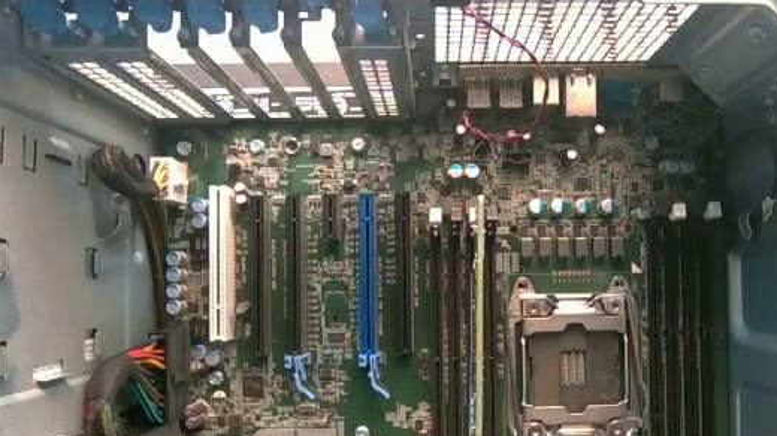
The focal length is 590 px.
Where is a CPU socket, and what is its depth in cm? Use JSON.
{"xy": [576, 384], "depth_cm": 33.6}
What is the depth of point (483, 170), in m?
0.34
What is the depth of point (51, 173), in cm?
24.8
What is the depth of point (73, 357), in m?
0.26
